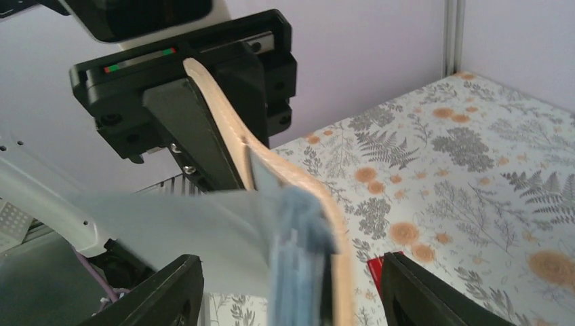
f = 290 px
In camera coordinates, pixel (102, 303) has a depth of 0.490 m.
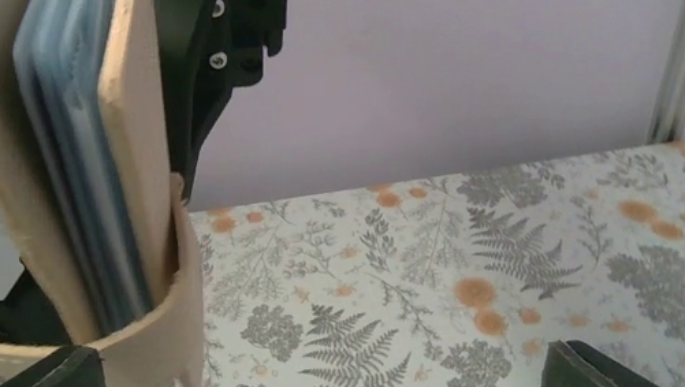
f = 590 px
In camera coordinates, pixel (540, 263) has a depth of 0.629 m.
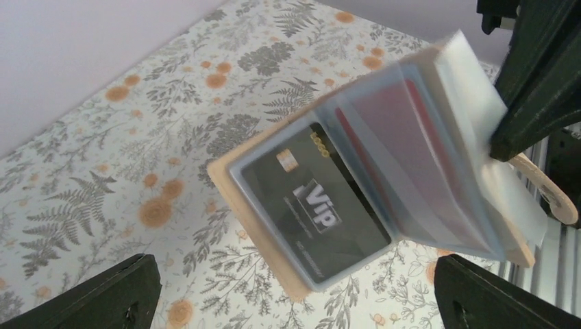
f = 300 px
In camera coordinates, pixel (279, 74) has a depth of 0.592 m.
